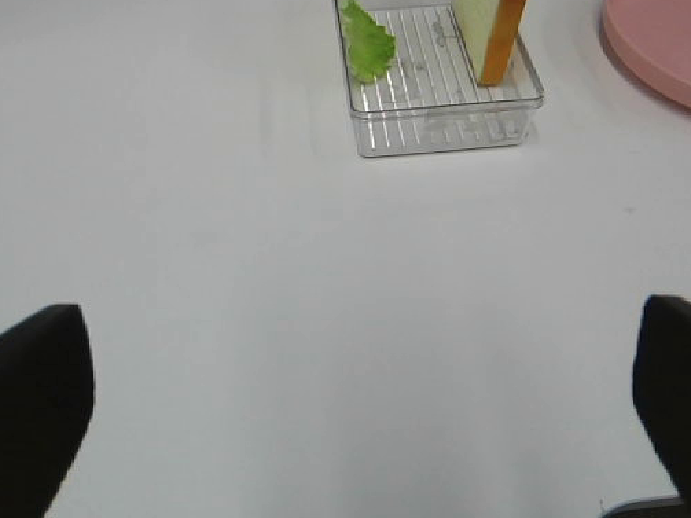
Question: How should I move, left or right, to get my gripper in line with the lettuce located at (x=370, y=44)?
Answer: Right.

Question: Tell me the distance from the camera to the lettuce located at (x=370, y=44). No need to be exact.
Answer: 518 millimetres.

